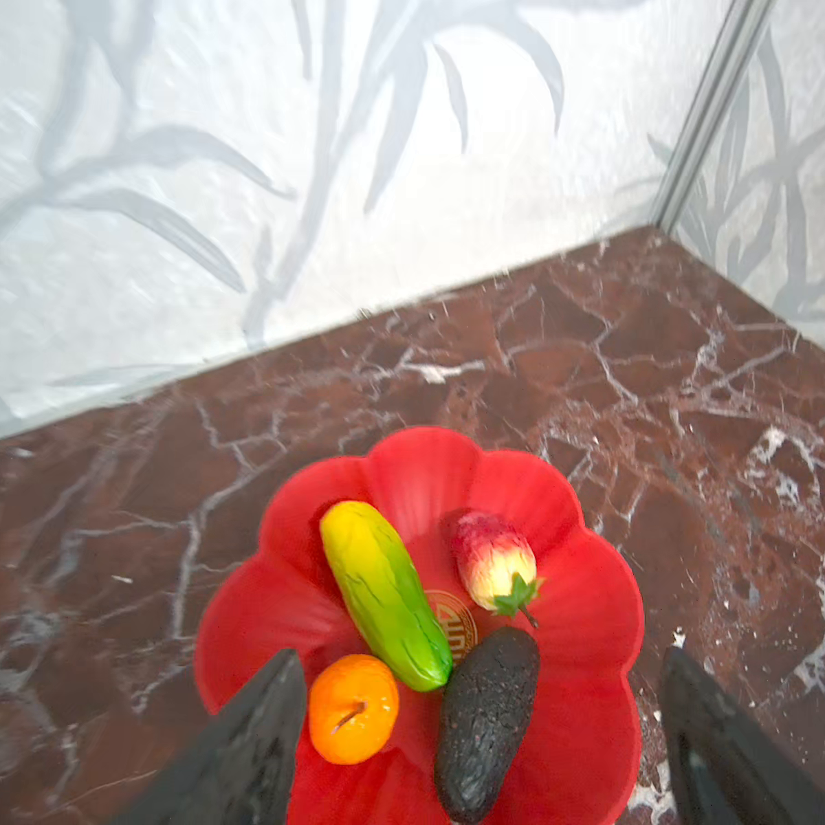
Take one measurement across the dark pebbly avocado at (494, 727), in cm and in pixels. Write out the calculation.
Actual size ≈ 4.6 cm
Edge pixels: (441, 717), (524, 733)
Apparent size = √((524 - 441)² + (733 - 717)²) = 85 px
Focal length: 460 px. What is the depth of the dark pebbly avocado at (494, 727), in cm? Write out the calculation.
Depth = focal length · actual size / apparent size = 460 · 4.6 / 85 = 24.9 cm
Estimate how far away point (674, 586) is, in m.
0.36
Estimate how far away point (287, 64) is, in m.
0.34
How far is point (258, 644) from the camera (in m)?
0.26
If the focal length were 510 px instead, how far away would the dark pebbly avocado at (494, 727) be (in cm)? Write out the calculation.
Depth = focal length · actual size / apparent size = 510 · 4.6 / 85 = 27.6 cm
